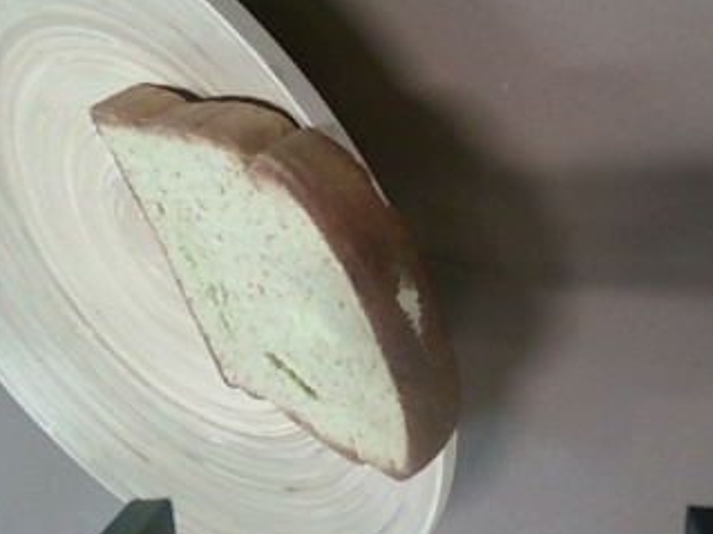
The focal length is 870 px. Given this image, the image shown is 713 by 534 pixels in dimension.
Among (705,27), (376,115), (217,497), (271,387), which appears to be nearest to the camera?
(705,27)

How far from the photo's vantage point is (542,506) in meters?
0.32

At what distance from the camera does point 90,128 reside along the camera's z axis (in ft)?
1.14

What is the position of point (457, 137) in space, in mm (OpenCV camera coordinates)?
(30, -38, 251)

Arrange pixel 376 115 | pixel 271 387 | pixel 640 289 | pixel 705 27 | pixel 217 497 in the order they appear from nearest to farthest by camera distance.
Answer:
pixel 705 27 < pixel 640 289 < pixel 376 115 < pixel 271 387 < pixel 217 497

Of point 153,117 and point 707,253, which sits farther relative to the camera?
point 153,117

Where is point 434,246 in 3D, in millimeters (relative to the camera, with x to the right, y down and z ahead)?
(26, -7, 282)

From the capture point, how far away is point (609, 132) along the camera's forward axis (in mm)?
217

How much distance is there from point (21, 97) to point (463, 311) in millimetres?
198

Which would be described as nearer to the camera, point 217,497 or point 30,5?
point 30,5

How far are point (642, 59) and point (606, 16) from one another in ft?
0.04

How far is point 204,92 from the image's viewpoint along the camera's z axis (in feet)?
0.93

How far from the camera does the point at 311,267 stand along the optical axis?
219 mm

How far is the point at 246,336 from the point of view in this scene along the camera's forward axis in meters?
0.29

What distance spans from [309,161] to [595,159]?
76 mm

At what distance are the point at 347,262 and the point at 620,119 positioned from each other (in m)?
0.08

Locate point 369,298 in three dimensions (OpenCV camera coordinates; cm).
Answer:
(0.4, 0.7, 20.7)

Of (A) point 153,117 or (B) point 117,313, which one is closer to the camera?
(A) point 153,117

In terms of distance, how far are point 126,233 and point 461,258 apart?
0.16m

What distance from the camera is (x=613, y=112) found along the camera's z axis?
213 mm

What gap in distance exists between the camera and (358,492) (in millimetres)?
333

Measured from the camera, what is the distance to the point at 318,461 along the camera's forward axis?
355 millimetres

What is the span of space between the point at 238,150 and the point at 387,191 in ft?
0.24
